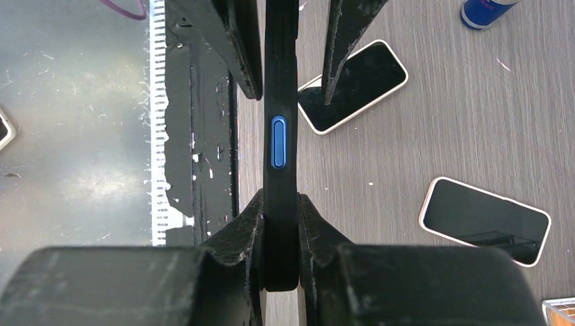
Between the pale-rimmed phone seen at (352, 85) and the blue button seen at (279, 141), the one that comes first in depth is the blue button.
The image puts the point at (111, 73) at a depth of 46.7 centimetres.
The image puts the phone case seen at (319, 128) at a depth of 41.4 centimetres.
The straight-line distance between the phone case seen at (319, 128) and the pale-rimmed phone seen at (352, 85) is 7.6 centimetres.
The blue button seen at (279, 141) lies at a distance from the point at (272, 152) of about 0.5 centimetres.
